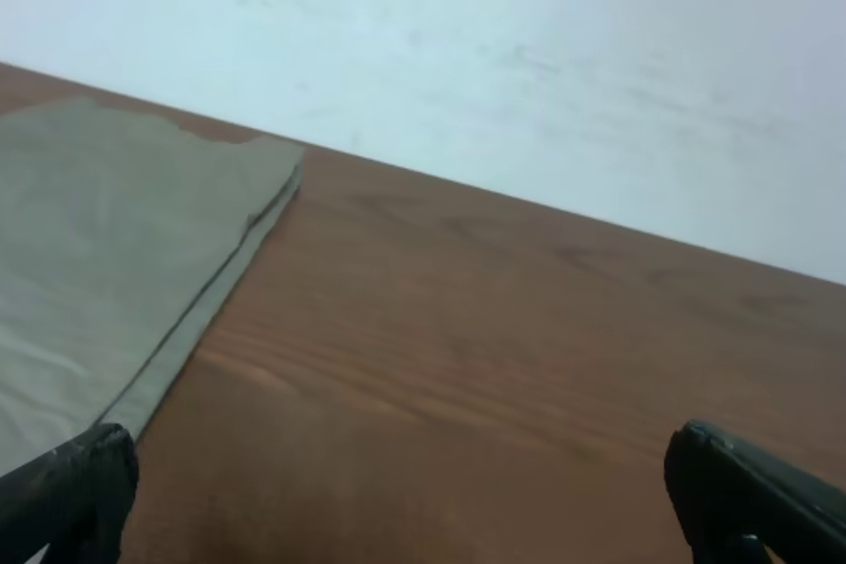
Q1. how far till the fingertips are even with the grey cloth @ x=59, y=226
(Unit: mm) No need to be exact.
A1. 266 mm

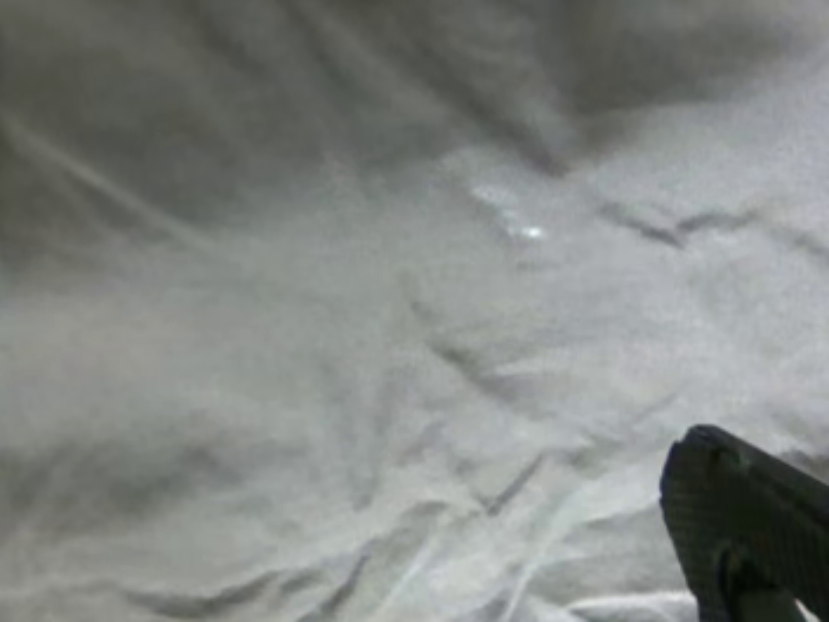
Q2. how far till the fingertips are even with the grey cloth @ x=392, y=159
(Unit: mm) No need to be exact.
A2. 67 mm

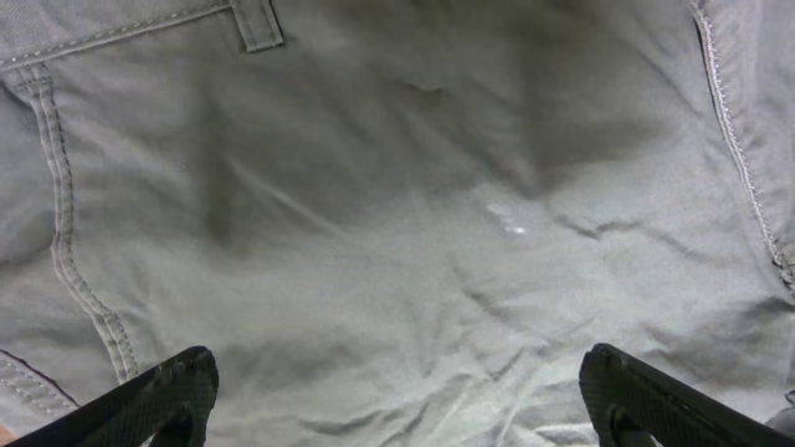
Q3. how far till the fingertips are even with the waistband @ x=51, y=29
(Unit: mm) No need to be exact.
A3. 57 mm

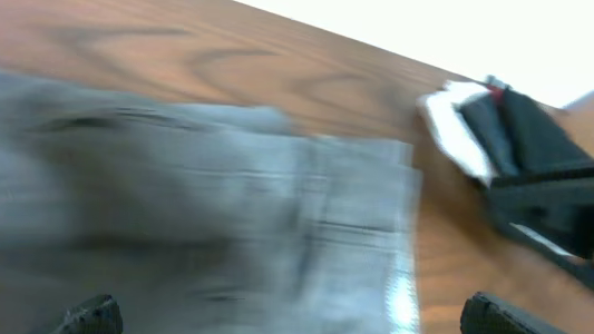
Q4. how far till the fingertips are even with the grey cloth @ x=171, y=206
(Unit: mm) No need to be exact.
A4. 139 mm

